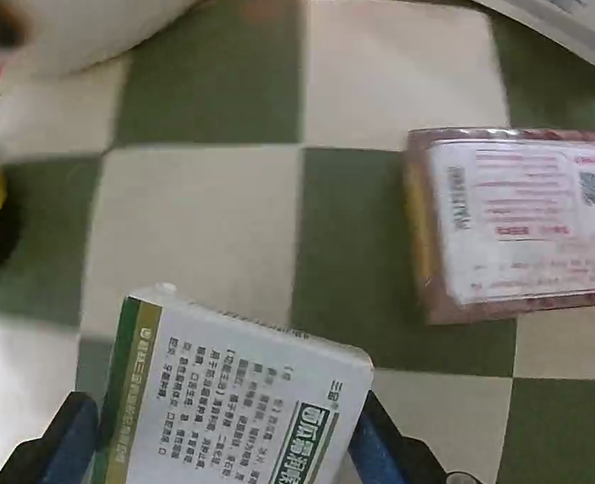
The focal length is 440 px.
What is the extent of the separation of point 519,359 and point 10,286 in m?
0.24

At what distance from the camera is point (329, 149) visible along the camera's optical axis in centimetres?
18.5

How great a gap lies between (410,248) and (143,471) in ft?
0.42

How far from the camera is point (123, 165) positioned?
0.20 meters

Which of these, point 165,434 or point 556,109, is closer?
point 165,434

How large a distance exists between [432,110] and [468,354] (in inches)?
4.13

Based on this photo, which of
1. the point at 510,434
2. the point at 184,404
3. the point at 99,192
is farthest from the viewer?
the point at 99,192

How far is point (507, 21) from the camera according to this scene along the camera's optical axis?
0.632ft

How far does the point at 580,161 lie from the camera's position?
0.15 meters

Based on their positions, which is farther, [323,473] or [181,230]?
[181,230]

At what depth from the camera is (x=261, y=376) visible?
100 millimetres

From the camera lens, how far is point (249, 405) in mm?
100

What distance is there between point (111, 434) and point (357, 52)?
0.618ft

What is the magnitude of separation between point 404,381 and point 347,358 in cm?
7.3

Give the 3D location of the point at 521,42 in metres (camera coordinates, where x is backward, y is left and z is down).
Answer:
(-0.190, -0.121, -0.104)

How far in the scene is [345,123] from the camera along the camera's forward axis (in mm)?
187

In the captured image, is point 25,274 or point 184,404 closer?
point 184,404

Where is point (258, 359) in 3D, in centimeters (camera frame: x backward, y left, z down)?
(-10.0, 0.9, 2.8)

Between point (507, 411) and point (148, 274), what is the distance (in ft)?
0.54

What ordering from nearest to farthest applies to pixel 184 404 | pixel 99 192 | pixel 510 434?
pixel 184 404
pixel 510 434
pixel 99 192

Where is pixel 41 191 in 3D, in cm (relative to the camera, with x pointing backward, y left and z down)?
(-19.8, 13.2, -2.9)

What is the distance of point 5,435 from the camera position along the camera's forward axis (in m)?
0.17

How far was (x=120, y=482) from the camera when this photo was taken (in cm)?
10.2
